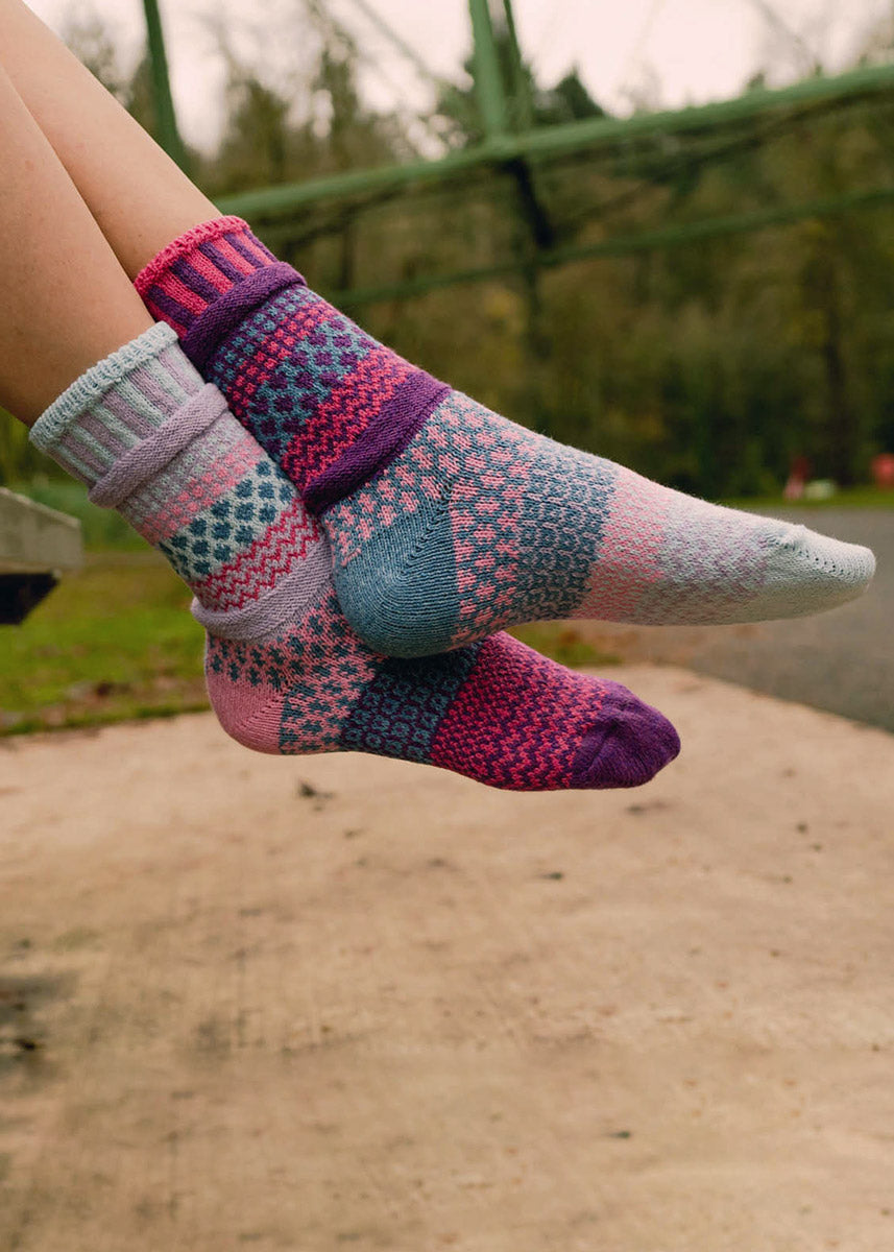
Question: Please report the distance between the lens and the sock with ribbed cuff at <462, 478>.
(a) 0.58 metres
(b) 0.84 metres
(c) 1.21 metres
Answer: b

Question: camera to the pink ribbed sock cuff at <200, 270> distance pls
(a) 3.06 metres
(b) 0.81 metres
(c) 1.26 metres
(d) 1.97 metres
Answer: b

Question: What is the length of the sock with ribbed cuff at <462, 478> at its widest or tallest, whichever is longer?
(a) 0.62 metres
(b) 0.35 metres
Answer: b

Question: How big is the gray ribbed sock cuff at <118, 405> along its longest side?
(a) 0.14 metres
(b) 0.07 metres
Answer: b

Question: distance the gray ribbed sock cuff at <118, 405> and the sock with ribbed cuff at <462, 478>
(a) 0.09 metres
(b) 0.03 metres
(c) 0.16 metres
(d) 0.05 metres
Answer: c

